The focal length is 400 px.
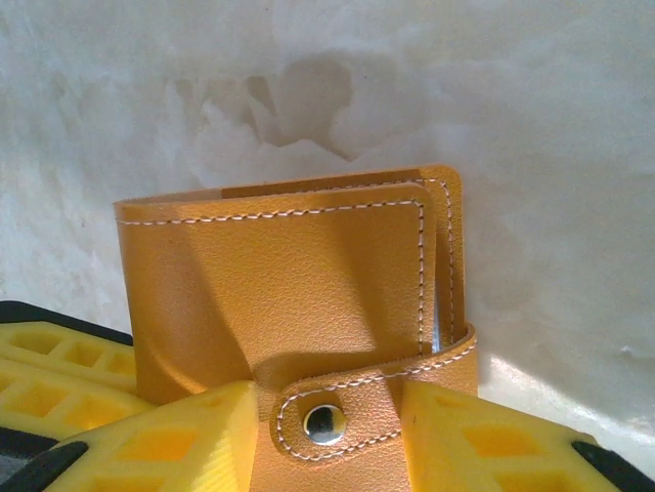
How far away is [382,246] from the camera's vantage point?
85 mm

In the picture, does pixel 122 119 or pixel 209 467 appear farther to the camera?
pixel 122 119

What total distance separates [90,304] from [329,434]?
197 millimetres

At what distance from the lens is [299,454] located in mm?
90

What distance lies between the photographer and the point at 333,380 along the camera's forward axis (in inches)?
3.48

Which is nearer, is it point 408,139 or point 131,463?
point 131,463

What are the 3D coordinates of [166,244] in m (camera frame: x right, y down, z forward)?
(-0.033, -0.001, 0.081)

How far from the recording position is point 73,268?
232 millimetres

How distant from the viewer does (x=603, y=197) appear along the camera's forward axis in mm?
84

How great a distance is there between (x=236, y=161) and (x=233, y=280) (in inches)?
2.69

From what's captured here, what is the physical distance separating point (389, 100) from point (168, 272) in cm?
6.9

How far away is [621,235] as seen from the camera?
83 millimetres

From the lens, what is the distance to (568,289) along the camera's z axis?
91 mm

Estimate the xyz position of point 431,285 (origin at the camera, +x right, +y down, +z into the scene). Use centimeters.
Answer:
(2.3, 0.8, 8.8)

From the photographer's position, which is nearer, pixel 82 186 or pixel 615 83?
pixel 615 83

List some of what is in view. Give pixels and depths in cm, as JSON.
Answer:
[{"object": "snap", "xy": [324, 422], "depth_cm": 8.9}]

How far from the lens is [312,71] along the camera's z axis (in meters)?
0.115

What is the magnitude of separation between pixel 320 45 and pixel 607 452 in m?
0.111
